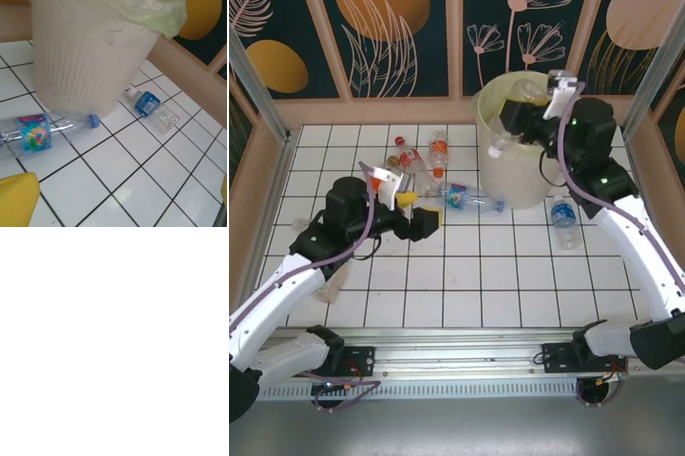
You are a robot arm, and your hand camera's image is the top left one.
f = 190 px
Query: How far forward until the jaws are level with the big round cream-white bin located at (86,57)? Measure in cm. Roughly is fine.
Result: About 25 centimeters.
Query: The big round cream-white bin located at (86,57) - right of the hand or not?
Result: no
